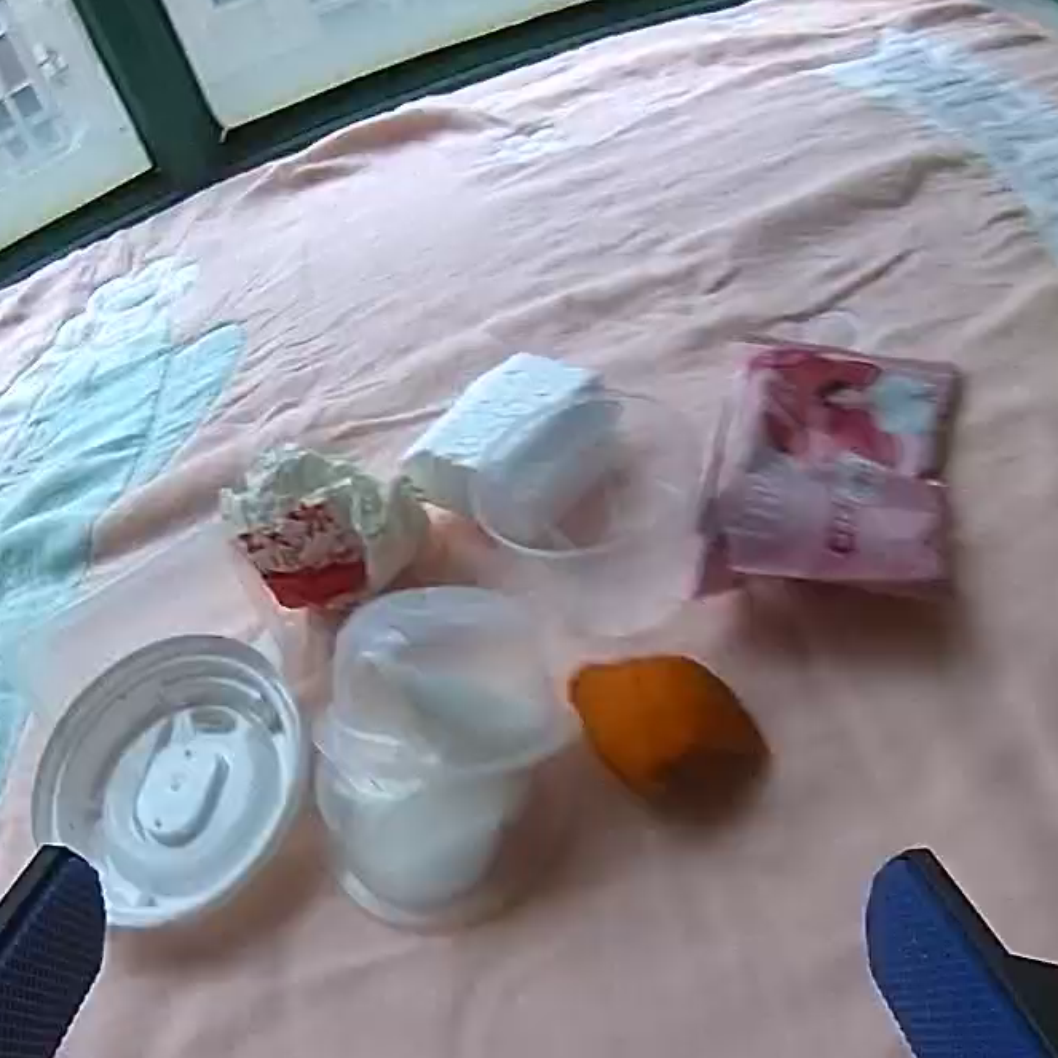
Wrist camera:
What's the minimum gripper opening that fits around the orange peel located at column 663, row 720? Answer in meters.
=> About 0.049 m, judging by the image.
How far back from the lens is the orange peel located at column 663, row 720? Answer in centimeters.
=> Depth: 23.5 cm.
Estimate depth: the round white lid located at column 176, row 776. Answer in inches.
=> Somewhere near 11.3 in.
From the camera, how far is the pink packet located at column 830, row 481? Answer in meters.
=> Approximately 0.268 m.
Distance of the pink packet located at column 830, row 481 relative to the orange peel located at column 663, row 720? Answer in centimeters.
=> They're about 9.0 cm apart.
